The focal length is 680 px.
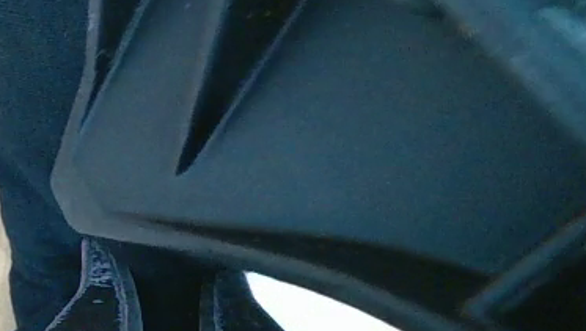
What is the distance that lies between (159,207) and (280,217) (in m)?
0.022

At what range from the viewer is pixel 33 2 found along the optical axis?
106mm

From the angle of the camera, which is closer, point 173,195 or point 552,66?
point 552,66

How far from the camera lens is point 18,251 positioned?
136 mm

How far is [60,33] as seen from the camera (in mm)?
106

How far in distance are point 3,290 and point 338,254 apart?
0.106 m

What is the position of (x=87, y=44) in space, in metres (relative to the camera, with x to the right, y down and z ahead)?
(-0.031, -0.018, 0.098)

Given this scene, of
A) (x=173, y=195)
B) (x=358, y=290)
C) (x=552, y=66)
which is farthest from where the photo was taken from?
(x=173, y=195)

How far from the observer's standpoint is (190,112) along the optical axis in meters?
0.082

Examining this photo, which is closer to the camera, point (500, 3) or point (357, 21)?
point (500, 3)

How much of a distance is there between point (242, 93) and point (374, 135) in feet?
0.062

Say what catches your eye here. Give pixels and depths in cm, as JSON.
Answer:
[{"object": "black cloth", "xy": [22, 58], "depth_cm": 10.9}]

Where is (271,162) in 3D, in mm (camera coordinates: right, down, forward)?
(-3, 0, 79)

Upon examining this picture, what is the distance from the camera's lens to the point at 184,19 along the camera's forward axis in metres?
0.088

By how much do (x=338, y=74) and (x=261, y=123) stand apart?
0.012m

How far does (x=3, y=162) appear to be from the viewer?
0.127m

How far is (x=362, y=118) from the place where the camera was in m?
0.071

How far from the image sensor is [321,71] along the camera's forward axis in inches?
2.93
